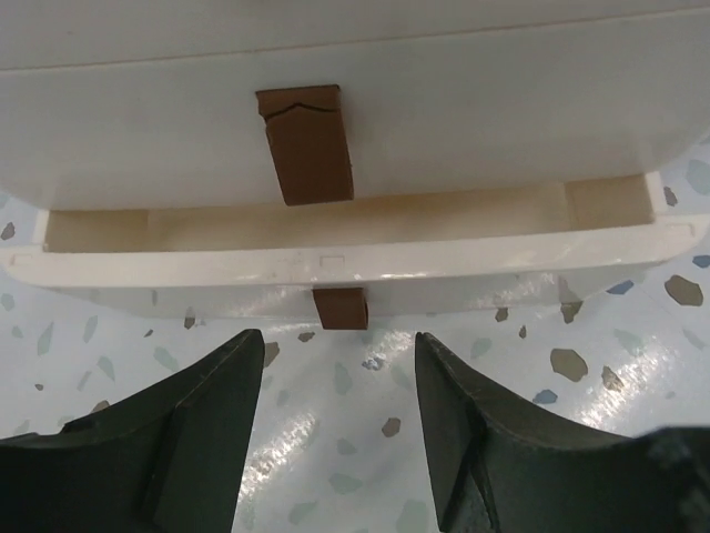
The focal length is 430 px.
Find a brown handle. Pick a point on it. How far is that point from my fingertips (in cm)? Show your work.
Where the fingertips would meet: pixel (338, 341), depth ~ 14.8 cm
Brown handle: pixel (341, 307), depth ~ 17.9 cm
Ahead = object depth - fingertip depth = 17.9 - 14.8 = 3.1 cm
Right of the fingertips ~ 0.0 cm
Down from the fingertips ~ -0.9 cm
Distance = sqrt(ahead**2 + right**2 + down**2) = sqrt(3.1**2 + 0.0**2 + (-0.9)**2) = 3.2 cm
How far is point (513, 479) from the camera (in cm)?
5.8
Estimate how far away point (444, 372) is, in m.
0.10
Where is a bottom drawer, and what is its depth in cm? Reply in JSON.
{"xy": [333, 263], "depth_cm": 15.7}
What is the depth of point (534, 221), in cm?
22.3
